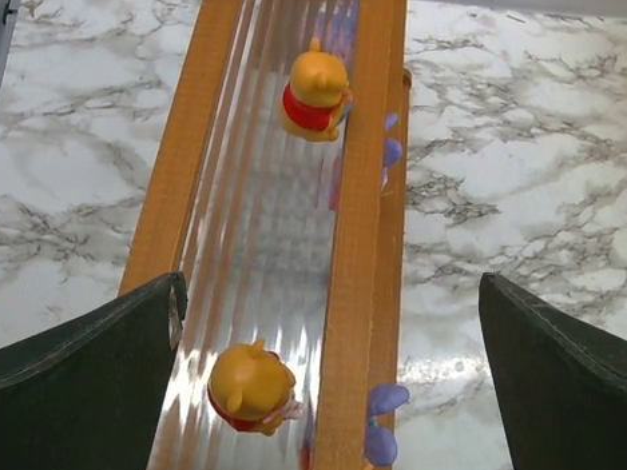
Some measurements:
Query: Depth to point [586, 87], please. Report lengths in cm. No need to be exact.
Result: Roughly 69 cm.
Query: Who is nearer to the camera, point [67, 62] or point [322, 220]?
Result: It looks like point [322, 220] is nearer.
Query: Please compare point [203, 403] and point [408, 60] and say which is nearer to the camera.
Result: It's point [203, 403].
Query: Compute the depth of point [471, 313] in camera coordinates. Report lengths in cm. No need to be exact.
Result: About 54 cm from the camera.
